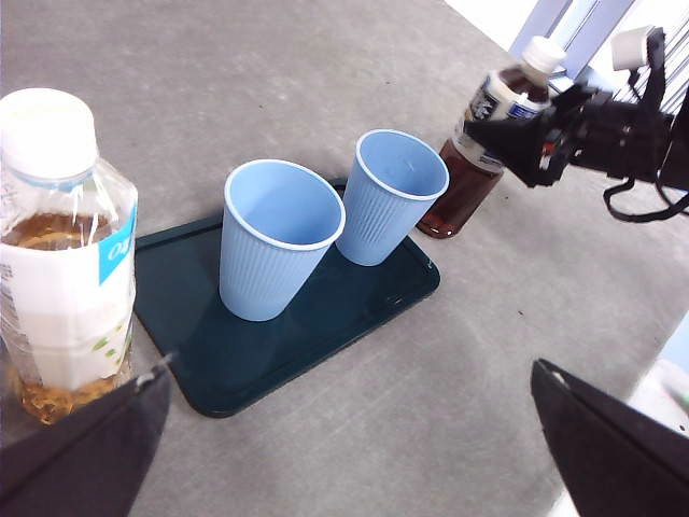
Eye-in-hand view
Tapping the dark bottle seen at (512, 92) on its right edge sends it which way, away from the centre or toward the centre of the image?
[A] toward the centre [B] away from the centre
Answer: A
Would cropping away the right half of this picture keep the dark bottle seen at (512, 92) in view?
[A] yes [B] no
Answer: B
